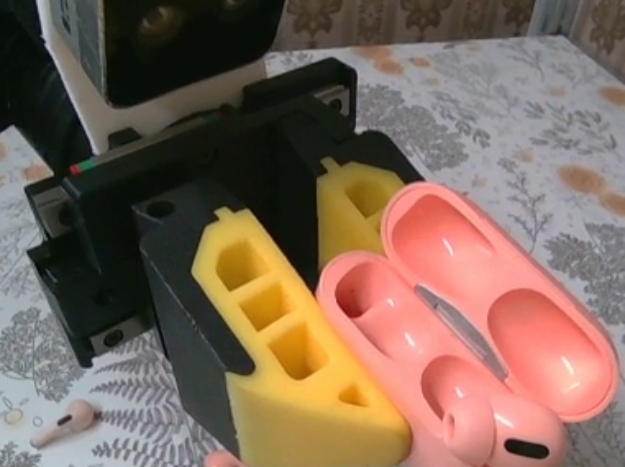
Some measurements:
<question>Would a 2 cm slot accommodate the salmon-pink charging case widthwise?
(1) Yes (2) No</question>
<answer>(2) No</answer>
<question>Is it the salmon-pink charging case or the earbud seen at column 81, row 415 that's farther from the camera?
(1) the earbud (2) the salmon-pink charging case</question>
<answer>(1) the earbud</answer>
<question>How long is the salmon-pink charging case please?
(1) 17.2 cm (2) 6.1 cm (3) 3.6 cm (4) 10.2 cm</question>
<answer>(2) 6.1 cm</answer>
